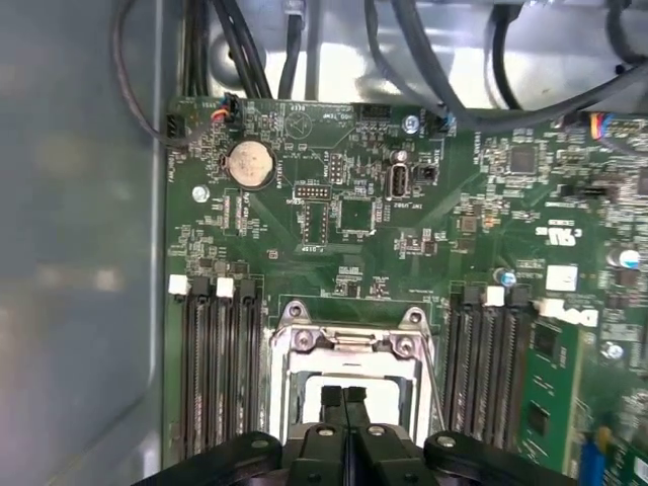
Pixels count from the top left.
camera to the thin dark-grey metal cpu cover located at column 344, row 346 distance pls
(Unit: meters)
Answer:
0.183 meters
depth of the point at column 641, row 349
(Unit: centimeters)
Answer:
18.5 centimeters
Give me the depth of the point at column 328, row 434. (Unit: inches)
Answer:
4.4 inches
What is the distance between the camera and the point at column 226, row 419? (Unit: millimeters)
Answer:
192 millimeters
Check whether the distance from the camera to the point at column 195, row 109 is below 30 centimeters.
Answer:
Yes
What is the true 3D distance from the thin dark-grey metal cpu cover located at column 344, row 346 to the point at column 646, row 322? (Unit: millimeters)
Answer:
140 millimeters
